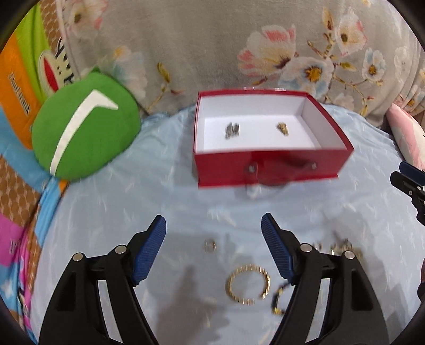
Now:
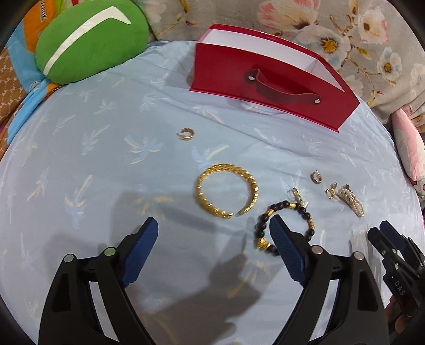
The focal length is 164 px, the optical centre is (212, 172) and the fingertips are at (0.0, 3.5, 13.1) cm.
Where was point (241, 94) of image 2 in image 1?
[244, 179]
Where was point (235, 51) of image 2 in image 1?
[231, 153]
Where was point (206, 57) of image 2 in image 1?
[206, 162]
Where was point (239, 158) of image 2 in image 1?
[254, 256]
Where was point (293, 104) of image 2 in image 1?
[293, 176]
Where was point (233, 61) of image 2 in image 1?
[231, 159]
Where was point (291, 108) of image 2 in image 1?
[291, 178]
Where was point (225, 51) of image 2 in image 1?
[222, 155]
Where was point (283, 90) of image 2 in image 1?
[282, 169]
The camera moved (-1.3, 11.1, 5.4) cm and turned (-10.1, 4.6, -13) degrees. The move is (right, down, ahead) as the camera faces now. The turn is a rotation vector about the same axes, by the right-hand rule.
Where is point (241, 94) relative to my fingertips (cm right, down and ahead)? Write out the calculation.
Match in image 1: (244, 179)
Lens distortion: too large to triangulate
Depth by eye ≈ 26.0 cm
Right of the camera ≈ 5.0 cm
Down from the camera ≈ -13.7 cm
Offset = (right, down, depth) - fingertips = (5.0, -13.7, 26.0) - (0.0, 3.5, 13.1) = (5.0, -17.2, 12.9) cm
Would closing now pinch that exact spot? no
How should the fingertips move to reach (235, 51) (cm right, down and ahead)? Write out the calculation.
Match in image 1: (231, 153)
Lens distortion: too large to triangulate
Depth by eye ≈ 19.2 cm
Right of the camera ≈ 3.4 cm
Down from the camera ≈ -17.9 cm
Offset = (right, down, depth) - fingertips = (3.4, -17.9, 19.2) - (0.0, 3.5, 13.1) = (3.4, -21.4, 6.1) cm
Would closing now pinch that exact spot? no
